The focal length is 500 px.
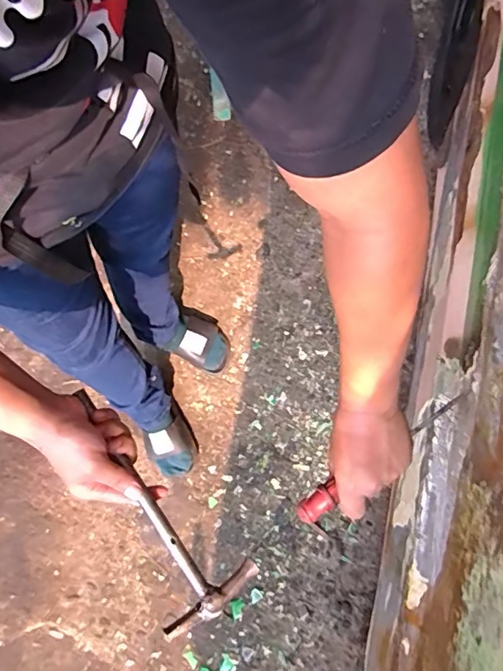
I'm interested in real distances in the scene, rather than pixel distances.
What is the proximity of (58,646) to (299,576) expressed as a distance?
564 mm

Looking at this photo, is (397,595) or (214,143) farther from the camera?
(214,143)

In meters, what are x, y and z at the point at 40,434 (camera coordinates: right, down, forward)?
(-0.193, 0.090, 0.459)

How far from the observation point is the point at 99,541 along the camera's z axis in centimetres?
116.2

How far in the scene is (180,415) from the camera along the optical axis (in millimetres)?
1210

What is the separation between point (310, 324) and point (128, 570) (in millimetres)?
708

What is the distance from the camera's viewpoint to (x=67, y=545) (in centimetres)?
116.8

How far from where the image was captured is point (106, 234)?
74.7cm

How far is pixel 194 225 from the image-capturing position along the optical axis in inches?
51.21

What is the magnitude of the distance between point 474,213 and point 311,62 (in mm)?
495

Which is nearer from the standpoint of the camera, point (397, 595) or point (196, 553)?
point (397, 595)

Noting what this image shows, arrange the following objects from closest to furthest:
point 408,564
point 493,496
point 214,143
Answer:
1. point 493,496
2. point 408,564
3. point 214,143

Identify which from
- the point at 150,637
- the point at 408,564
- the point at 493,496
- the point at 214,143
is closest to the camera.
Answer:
the point at 493,496

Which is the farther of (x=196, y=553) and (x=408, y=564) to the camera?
(x=196, y=553)

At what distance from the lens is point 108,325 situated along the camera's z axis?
2.541ft

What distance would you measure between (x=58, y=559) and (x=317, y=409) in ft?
2.273

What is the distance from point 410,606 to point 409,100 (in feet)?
1.886

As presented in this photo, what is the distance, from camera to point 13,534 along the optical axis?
1.176 meters

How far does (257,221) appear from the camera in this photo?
4.255 feet

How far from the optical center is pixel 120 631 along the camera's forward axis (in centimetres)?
113.0

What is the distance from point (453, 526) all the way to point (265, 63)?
0.492 meters

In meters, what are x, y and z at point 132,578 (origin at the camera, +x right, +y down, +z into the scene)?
(-0.269, 0.547, 1.143)

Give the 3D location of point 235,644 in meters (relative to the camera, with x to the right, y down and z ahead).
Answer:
(-0.036, 0.679, 1.115)
